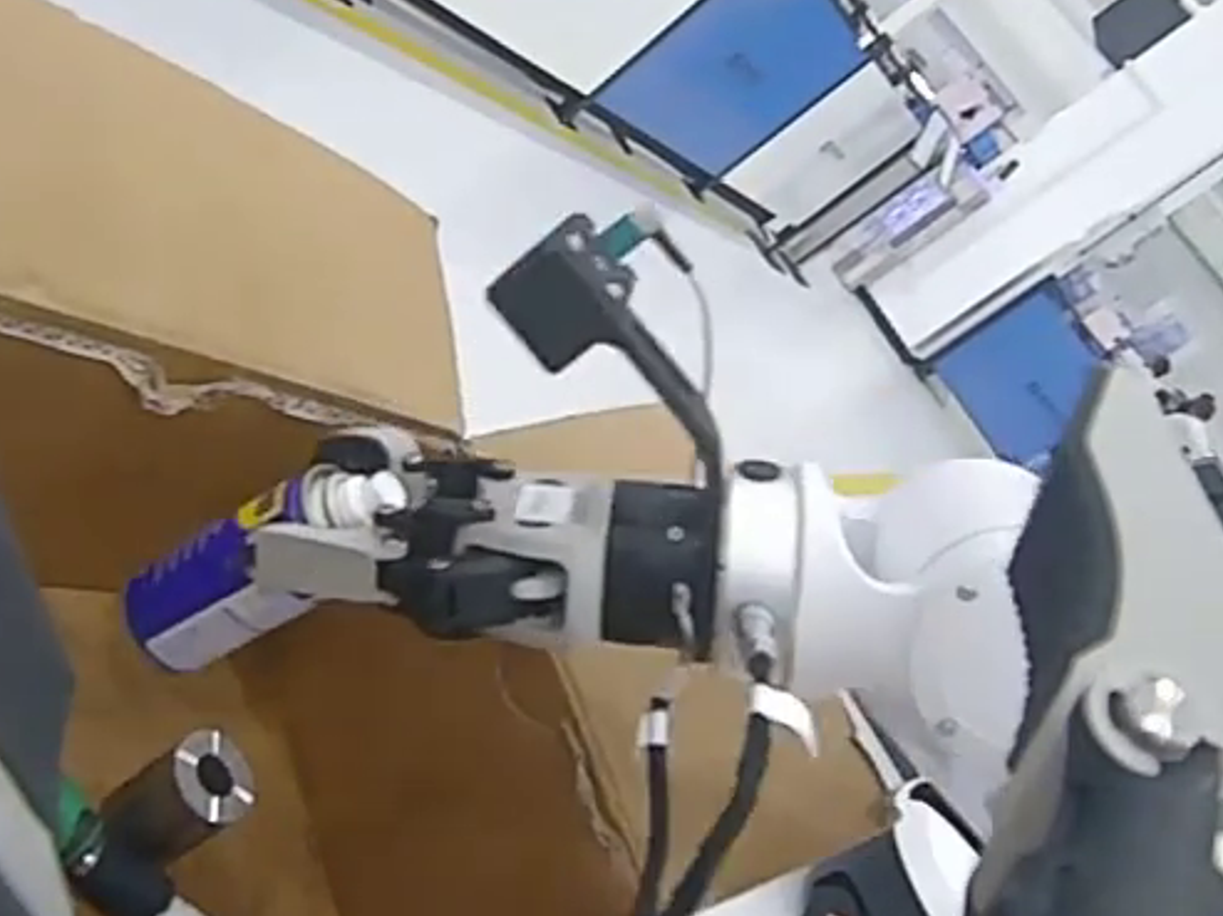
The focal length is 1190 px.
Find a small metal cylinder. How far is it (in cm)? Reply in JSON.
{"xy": [194, 788], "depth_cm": 45.8}
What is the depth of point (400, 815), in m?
0.532
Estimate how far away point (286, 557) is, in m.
0.396
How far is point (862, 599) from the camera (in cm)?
37.2
